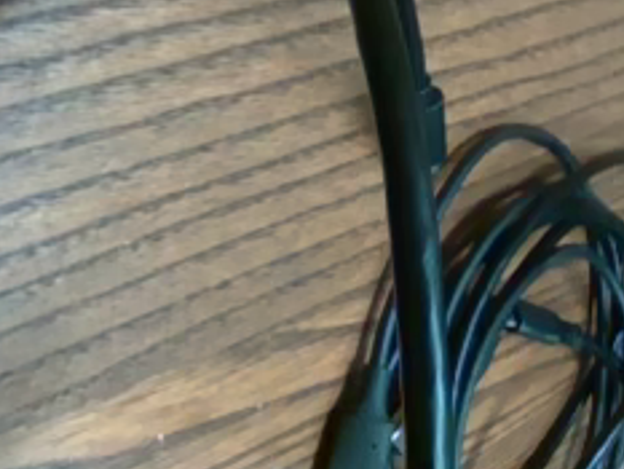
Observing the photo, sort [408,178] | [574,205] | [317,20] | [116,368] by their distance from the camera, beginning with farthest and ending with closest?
[574,205] > [317,20] > [116,368] > [408,178]

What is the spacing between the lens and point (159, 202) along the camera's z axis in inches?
6.64

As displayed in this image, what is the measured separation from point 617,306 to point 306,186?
0.136 meters

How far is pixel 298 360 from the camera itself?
0.196 meters

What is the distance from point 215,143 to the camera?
17.6 centimetres

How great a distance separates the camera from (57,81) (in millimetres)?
153

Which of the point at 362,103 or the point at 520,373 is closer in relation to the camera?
the point at 362,103

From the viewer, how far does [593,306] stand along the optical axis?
27.7 cm

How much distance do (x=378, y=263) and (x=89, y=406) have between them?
0.076m

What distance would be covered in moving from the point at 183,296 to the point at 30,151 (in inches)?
1.57

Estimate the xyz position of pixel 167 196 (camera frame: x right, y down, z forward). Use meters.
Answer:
(-0.026, -0.007, 0.169)

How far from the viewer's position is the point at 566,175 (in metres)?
0.256

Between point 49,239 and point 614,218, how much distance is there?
0.583 ft

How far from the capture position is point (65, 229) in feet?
0.515

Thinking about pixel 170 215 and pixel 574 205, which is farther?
pixel 574 205

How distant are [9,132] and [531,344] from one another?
0.549ft

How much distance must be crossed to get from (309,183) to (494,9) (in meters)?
0.078

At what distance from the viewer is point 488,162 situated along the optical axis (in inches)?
9.27

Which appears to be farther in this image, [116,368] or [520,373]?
[520,373]

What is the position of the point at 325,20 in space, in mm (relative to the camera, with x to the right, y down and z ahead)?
(4, -46, 191)

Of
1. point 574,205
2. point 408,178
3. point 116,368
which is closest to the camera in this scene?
point 408,178

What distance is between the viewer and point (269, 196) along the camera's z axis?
0.609 ft

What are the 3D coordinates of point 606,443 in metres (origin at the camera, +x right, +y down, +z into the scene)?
(0.095, 0.068, 0.270)
